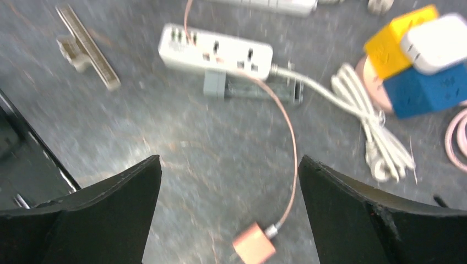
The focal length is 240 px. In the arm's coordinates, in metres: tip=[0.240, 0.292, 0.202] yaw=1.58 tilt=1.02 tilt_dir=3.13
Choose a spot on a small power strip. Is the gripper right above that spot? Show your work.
Small power strip: pixel (221, 52)
Going straight down, the gripper lands at: (226, 162)
Offset right in the picture: about -0.008 m
Offset up in the picture: about 0.152 m
Picture right, in the arm's axes = (cos(yaw), sin(yaw)) = (cos(1.58), sin(1.58)) = (-0.009, 1.000)
Picture up, in the arm's axes = (-sin(yaw), cos(yaw)) = (-1.000, -0.009)
Move = offset right * picture right + offset up * picture up = -0.008 * (-0.009, 1.000) + 0.152 * (-1.000, -0.009) = (-0.152, -0.009) m
New position = tip + move = (0.240, 0.292) + (-0.152, -0.009) = (0.088, 0.283) m
Distance to move = sqrt((-0.152)^2 + (-0.009)^2) = 0.152 m
Lined up (within 0.02 m)? 0.152 >= 0.02, so no
